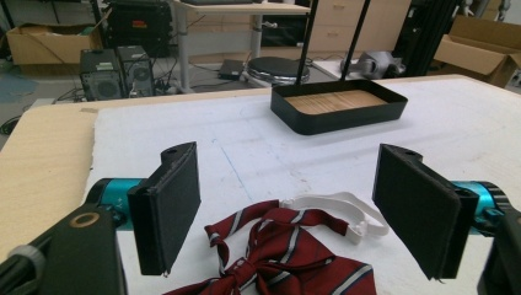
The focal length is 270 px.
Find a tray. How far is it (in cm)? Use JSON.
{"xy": [326, 114], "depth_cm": 34.1}
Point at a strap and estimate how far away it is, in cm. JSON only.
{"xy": [342, 200], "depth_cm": 23.4}
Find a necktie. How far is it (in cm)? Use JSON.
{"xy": [290, 266], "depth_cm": 17.4}
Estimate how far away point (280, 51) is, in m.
2.91
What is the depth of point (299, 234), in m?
0.20
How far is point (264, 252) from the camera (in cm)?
17.8
